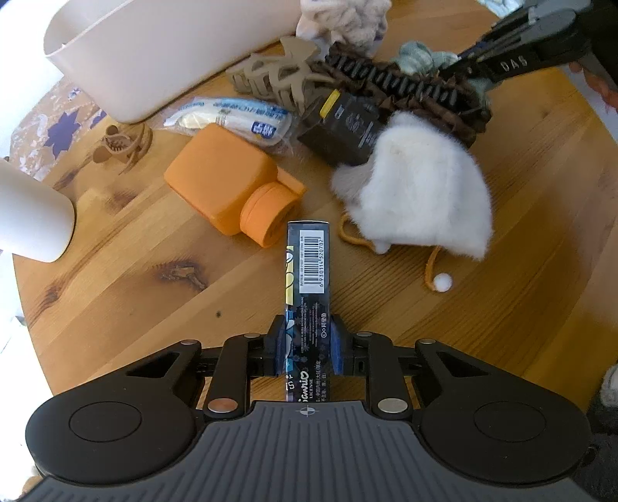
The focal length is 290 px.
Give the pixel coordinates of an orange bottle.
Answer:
[228,185]

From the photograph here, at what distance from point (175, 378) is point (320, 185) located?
0.465ft

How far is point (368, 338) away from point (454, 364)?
0.116ft

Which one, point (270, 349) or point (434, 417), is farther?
point (270, 349)

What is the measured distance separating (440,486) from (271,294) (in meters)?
0.14

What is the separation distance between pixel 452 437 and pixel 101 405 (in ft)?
0.26

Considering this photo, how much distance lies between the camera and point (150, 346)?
0.16 meters

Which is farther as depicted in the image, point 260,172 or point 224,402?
point 260,172

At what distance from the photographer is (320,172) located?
0.18m

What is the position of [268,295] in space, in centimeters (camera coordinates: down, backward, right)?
(2.0, -16.1, -2.6)

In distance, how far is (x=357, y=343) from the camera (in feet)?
0.35

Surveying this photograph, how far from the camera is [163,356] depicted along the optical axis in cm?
8.4

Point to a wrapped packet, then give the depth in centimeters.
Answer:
(232, 120), 16.5 centimeters

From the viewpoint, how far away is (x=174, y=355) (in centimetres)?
8.7

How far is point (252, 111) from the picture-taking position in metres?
0.17

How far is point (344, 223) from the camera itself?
171mm

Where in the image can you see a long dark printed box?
(308, 263)

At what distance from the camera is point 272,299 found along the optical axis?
6.32 inches

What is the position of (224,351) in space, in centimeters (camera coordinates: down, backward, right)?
(3.1, -9.1, -3.0)

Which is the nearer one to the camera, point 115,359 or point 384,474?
point 384,474

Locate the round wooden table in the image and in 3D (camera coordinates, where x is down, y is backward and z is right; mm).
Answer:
[135, 309], at (33, -164, -119)
